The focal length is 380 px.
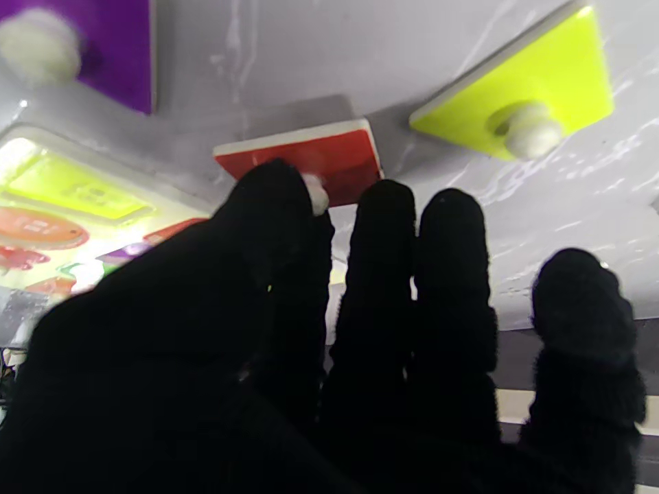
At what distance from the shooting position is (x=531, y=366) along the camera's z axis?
17.91 inches

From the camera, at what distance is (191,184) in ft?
0.459

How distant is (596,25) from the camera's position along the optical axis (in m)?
0.077

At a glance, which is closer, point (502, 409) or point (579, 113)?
point (579, 113)

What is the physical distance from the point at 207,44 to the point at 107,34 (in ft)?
0.066

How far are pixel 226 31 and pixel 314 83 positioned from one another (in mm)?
23

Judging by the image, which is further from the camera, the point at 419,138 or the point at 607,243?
the point at 607,243

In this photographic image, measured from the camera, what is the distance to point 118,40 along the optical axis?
0.259ft

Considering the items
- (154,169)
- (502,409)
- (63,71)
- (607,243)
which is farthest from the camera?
(502,409)

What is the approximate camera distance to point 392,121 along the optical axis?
10.6cm

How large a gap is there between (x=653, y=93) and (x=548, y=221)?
0.265 feet

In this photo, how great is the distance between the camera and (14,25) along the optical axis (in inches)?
2.75

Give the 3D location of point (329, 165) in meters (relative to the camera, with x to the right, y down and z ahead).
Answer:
(0.000, -0.023, 0.106)

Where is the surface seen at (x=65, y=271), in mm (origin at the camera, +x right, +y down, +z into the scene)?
(-165, 15, 235)

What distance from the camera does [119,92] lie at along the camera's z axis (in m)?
0.093

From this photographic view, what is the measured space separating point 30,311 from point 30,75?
0.380 m

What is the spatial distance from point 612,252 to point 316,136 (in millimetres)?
197

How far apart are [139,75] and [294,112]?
0.127ft

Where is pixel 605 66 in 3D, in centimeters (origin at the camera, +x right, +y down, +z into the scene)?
(6.5, -4.3, 8.7)

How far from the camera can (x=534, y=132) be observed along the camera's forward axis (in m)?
0.095

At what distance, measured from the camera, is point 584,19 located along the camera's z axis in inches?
2.92

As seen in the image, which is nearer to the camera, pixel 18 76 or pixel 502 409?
pixel 18 76

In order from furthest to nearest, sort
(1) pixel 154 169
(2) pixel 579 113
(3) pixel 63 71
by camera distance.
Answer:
(1) pixel 154 169, (2) pixel 579 113, (3) pixel 63 71
